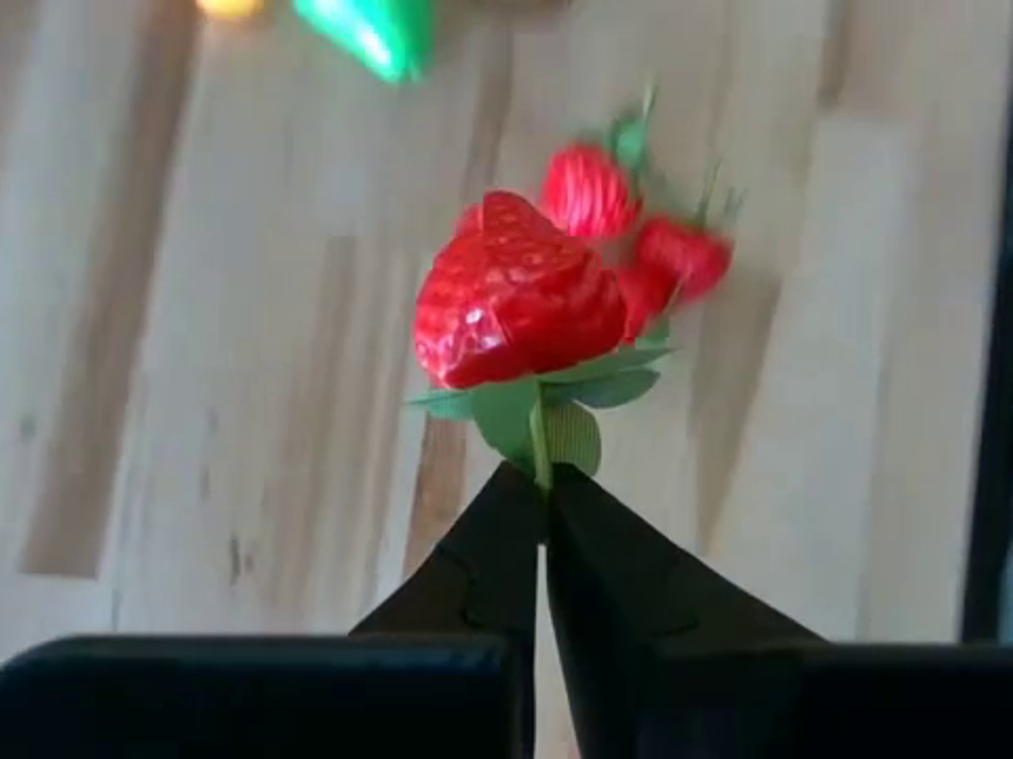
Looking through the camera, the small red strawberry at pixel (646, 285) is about 0.217 meters away.
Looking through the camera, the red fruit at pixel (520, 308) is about 0.094 meters away.
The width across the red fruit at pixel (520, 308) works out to 0.025 meters.
